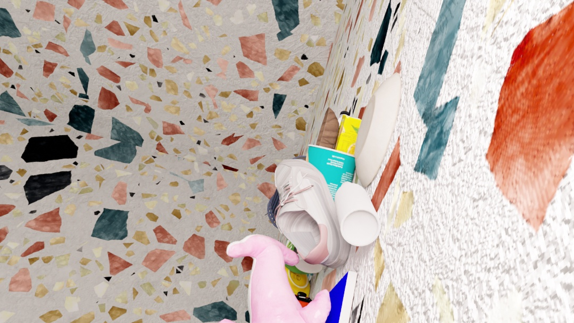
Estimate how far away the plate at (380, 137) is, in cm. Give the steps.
Edges: (394, 73), (362, 186)
Actual span ≈ 19.0 cm
Apparent span = √((394 − 362)² + (186 − 73)²) = 117 px
Focal length ≈ 490 px
Depth = focal length × actual span ÷ apparent span = 490 × 19.0 ÷ 117 = 79.6 cm
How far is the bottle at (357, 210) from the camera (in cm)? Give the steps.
Edges: (350, 182), (363, 246)
Actual span ≈ 9.6 cm
Apparent span = √((363 − 350)² + (246 − 182)²) = 65 px
Depth = focal length × actual span ÷ apparent span = 490 × 9.6 ÷ 65 = 72.4 cm
